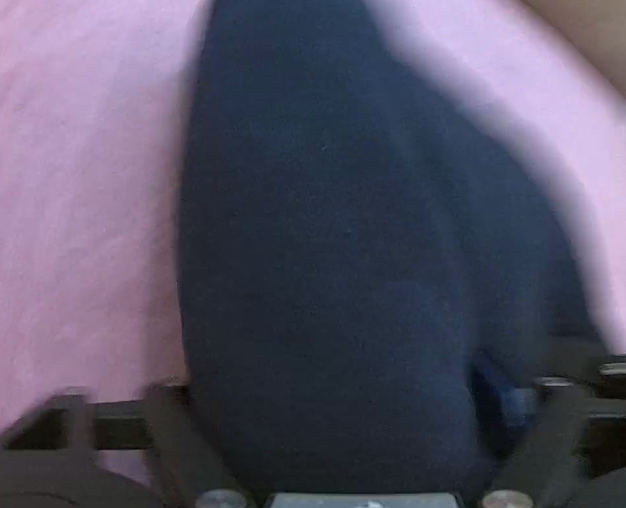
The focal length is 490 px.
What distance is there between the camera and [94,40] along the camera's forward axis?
0.173m

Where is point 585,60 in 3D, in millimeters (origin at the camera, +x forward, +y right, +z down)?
(863, 572, -414)

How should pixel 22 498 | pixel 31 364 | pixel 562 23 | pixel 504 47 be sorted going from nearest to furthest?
pixel 22 498
pixel 31 364
pixel 504 47
pixel 562 23

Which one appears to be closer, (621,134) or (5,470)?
(5,470)

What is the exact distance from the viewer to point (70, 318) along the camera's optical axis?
0.418ft

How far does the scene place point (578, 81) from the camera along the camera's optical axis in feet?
2.548

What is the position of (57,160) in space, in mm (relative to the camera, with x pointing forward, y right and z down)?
(143, -85, -29)

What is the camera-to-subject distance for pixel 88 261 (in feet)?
0.452

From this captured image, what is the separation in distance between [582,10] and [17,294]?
1007mm

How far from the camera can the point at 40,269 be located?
0.126 meters

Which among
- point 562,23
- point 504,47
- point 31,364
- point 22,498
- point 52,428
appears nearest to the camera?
point 22,498

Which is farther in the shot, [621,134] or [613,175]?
[621,134]

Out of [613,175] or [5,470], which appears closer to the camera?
[5,470]

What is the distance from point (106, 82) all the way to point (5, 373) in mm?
115

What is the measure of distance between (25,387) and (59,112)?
0.308 ft

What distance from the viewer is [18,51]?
148 mm

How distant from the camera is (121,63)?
177 mm

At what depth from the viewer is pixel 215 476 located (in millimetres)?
68

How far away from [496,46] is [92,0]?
1.609 feet

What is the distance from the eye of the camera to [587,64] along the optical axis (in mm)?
872

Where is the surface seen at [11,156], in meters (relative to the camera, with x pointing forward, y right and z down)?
(0.132, -0.097, -0.029)

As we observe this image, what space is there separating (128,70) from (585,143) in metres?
0.587
